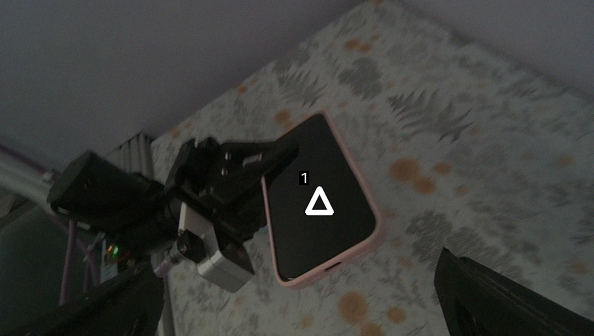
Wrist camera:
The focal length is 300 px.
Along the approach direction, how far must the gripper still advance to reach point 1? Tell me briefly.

10.3 centimeters forward.

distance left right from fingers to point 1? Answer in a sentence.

My estimate is 0.9 centimeters to the right.

